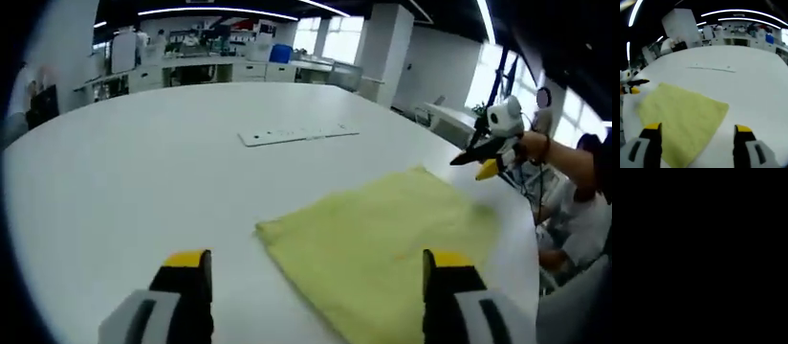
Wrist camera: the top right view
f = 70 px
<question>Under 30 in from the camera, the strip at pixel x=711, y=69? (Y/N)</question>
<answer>Y</answer>
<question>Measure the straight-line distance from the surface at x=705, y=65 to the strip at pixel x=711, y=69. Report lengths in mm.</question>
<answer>I get 69 mm.</answer>
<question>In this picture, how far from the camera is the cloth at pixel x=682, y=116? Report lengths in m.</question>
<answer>It's about 0.185 m away.</answer>
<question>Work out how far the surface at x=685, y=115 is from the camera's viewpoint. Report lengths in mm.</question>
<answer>Looks like 184 mm.</answer>
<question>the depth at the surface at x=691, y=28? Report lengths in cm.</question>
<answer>236.2 cm or so.</answer>
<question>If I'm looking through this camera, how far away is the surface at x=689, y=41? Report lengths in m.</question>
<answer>The camera is 2.442 m from the surface at x=689, y=41.</answer>
